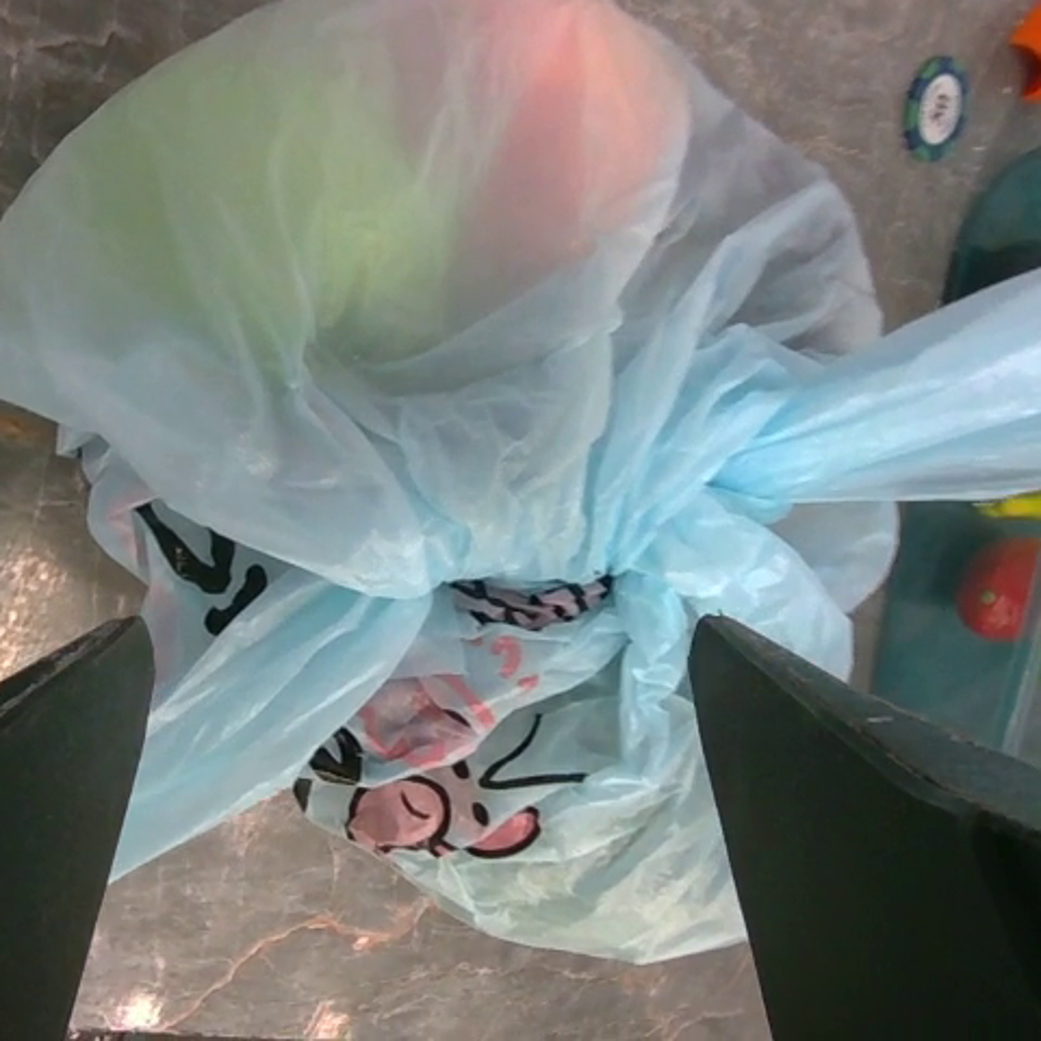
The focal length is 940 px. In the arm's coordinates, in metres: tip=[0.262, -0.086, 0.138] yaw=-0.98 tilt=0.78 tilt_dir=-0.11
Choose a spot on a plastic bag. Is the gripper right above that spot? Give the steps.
Plastic bag: pixel (426, 302)
Going straight down, the gripper lands at: (351, 594)
Offset right in the picture ≈ 0.028 m
Offset up in the picture ≈ 0.049 m
Picture right, in the arm's axes = (cos(yaw), sin(yaw)) = (cos(-0.98), sin(-0.98)) = (0.557, -0.830)
Picture up, in the arm's axes = (-sin(yaw), cos(yaw)) = (0.830, 0.557)
Move = offset right × picture right + offset up × picture up = 0.028 × (0.557, -0.830) + 0.049 × (0.830, 0.557) = (0.056, 0.004) m
Goal = tip + move = (0.262, -0.086) + (0.056, 0.004) = (0.318, -0.082) m
Distance to move = √(0.056² + 0.004²) = 0.056 m
Lined up (within 0.02 m)? 0.056 ≥ 0.02, so no
